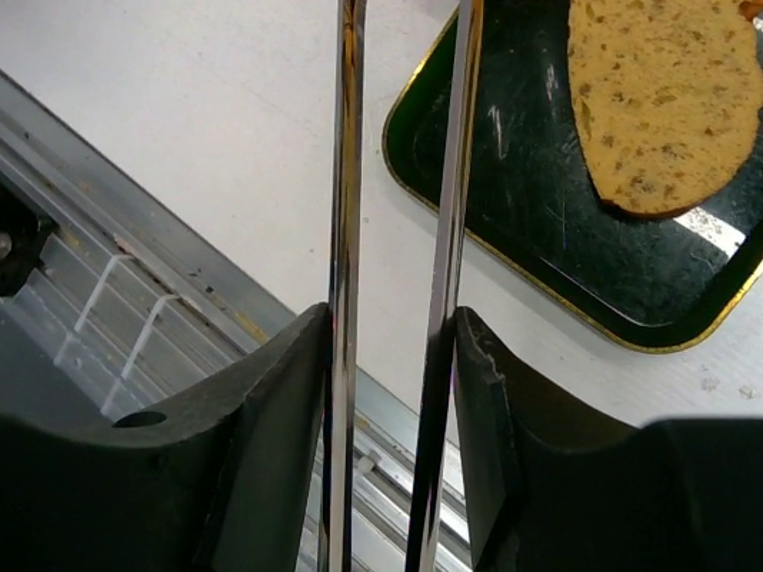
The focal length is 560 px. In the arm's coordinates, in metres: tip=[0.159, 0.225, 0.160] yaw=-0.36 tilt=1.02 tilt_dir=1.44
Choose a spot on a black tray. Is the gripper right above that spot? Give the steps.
Black tray: at (653, 283)
Going straight down, the gripper lands at: (501, 313)
Gap right in the image ≈ 0.072 m
Gap up in the image ≈ 0.015 m
Image right, in the arm's axes = (cos(yaw), sin(yaw)) = (cos(-0.36), sin(-0.36)) = (0.936, -0.352)
Image up, in the arm's axes = (-sin(yaw), cos(yaw)) = (0.352, 0.936)
Move = gap right × image right + gap up × image up = 0.072 × (0.936, -0.352) + 0.015 × (0.352, 0.936) = (0.073, -0.011) m
New position = tip + move = (0.159, 0.225) + (0.073, -0.011) = (0.232, 0.214) m
Length of the move = √(0.073² + (-0.011)²) = 0.074 m
Lined up (within 0.02 m)? 0.074 ≥ 0.02, so no
